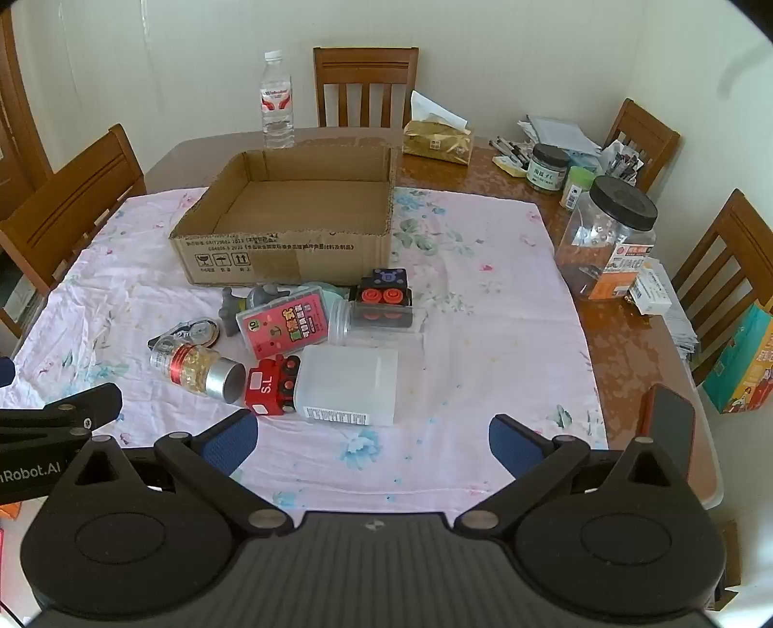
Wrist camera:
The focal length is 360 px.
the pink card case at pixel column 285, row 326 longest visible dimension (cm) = 8.6
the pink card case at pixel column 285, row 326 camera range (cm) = 34.4
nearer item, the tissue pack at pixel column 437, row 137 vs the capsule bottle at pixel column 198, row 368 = capsule bottle
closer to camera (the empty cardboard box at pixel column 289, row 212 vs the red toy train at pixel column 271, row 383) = red toy train
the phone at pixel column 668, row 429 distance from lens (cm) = 28.5
